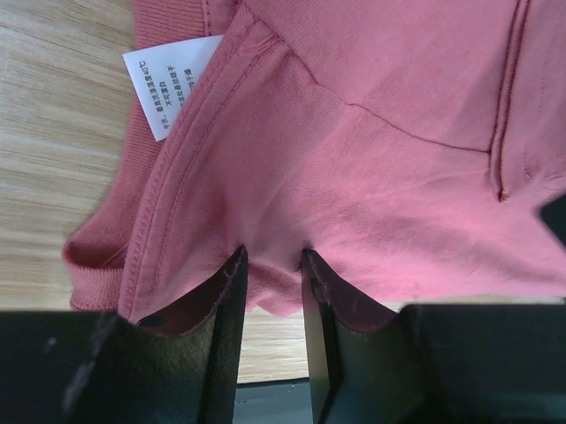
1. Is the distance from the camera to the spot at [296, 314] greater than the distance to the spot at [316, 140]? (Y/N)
Y.
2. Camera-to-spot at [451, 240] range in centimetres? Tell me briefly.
19.0cm.
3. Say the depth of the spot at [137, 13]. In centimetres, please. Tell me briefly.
Roughly 9.1cm from the viewpoint.
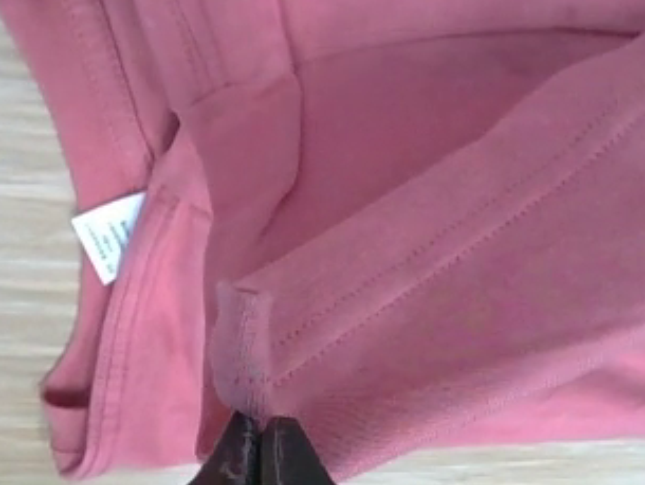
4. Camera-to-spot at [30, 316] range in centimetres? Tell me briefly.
29.3cm.
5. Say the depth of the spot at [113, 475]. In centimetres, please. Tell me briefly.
Roughly 32.9cm from the viewpoint.
